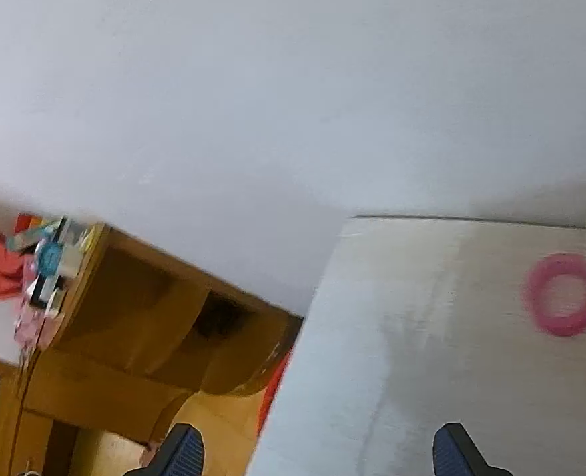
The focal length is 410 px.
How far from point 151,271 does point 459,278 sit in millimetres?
1297

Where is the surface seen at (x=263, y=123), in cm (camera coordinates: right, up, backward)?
(-2.1, 8.3, -28.7)

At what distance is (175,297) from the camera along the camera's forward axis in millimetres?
1306

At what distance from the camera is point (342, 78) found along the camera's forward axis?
0.213 meters

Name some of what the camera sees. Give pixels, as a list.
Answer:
- pink ring (564, 293)

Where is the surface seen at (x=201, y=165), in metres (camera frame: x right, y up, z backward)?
(-0.092, 0.076, -0.406)

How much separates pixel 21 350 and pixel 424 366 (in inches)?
81.79

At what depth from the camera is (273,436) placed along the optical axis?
0.308 meters

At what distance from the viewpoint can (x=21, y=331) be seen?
1.270 meters

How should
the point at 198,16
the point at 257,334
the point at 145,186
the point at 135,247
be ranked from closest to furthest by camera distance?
1. the point at 198,16
2. the point at 145,186
3. the point at 135,247
4. the point at 257,334

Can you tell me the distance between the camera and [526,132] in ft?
0.603

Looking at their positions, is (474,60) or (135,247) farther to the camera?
(135,247)

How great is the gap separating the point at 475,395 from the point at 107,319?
1347 mm

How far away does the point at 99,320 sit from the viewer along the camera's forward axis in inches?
51.11

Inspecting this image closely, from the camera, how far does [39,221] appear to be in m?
1.502

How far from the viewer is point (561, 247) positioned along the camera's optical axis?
0.217 metres

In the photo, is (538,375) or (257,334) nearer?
(538,375)

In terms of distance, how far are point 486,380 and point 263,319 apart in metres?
1.257
